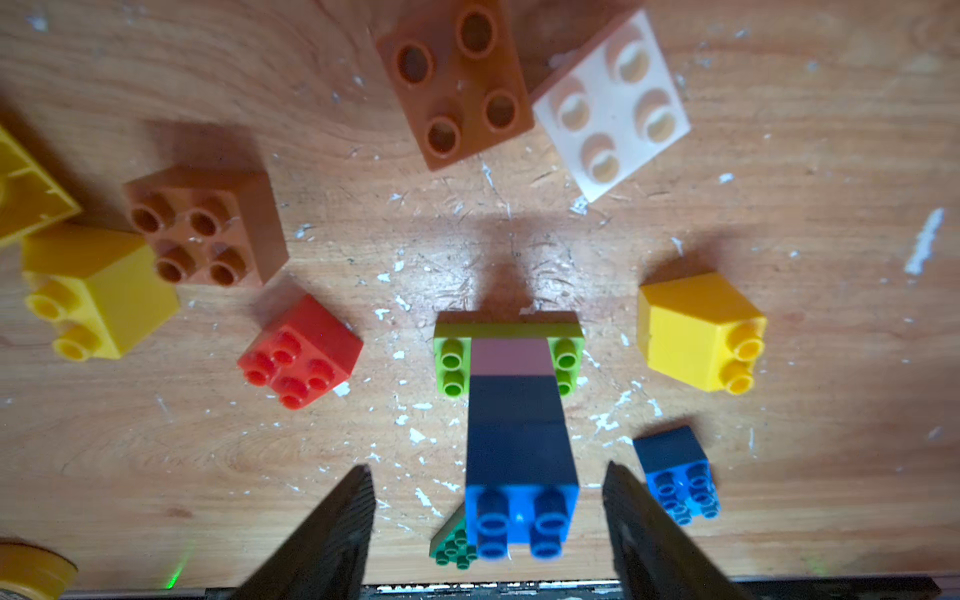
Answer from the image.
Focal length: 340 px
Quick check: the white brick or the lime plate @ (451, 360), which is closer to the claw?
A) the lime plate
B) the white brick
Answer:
A
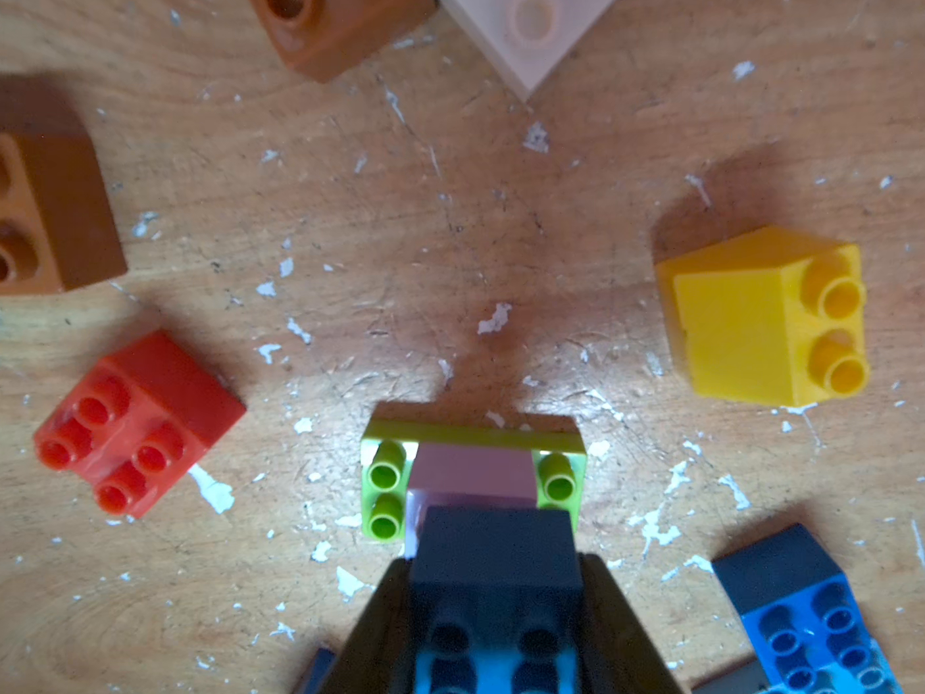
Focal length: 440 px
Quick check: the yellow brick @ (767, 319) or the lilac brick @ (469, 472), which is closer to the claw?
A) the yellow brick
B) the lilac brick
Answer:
B
